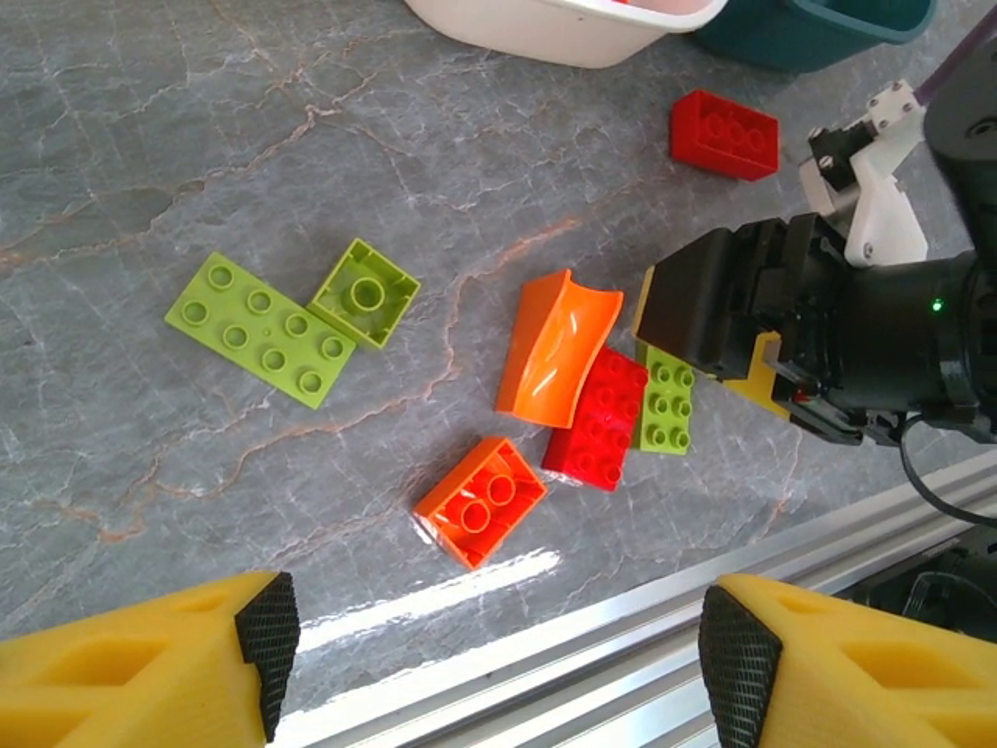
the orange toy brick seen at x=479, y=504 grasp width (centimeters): 3.5
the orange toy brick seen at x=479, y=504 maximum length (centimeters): 5.0
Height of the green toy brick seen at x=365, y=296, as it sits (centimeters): 2.2
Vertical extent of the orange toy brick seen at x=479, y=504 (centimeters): 2.4
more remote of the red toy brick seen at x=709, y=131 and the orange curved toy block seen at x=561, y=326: red toy brick
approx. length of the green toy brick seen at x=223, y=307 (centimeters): 6.3
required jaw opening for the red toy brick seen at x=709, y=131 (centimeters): 3.7
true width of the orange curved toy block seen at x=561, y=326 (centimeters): 3.9
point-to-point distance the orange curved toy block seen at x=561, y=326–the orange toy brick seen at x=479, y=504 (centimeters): 8.5
